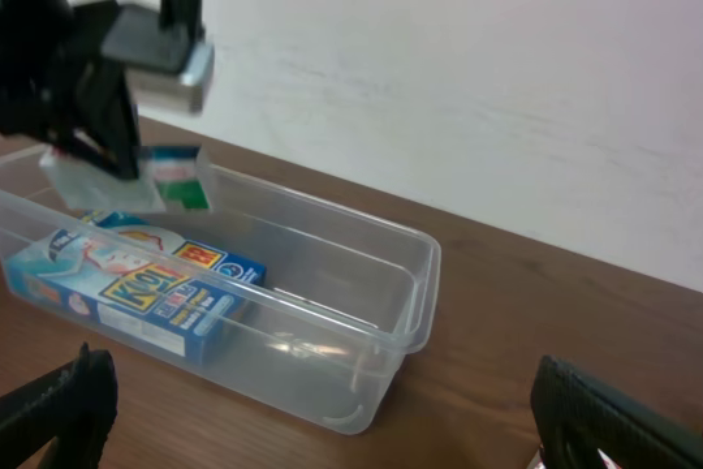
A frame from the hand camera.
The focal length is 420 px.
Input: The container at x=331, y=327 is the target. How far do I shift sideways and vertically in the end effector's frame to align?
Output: 0.4 cm to the right, then 6.8 cm down.
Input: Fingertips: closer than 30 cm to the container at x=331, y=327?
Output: Yes.
